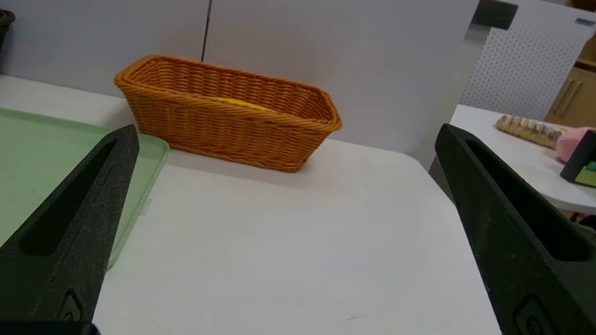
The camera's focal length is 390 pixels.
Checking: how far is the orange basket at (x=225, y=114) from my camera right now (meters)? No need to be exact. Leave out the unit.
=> 0.48
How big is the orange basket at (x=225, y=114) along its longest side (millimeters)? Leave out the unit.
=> 257
